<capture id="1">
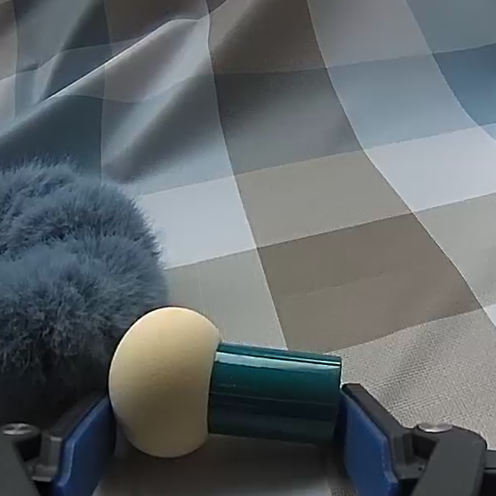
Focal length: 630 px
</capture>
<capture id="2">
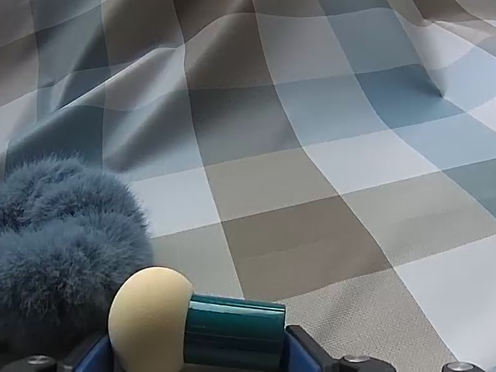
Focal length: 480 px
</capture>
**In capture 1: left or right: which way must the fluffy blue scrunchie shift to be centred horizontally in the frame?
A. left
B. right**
B

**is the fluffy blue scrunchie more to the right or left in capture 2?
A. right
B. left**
B

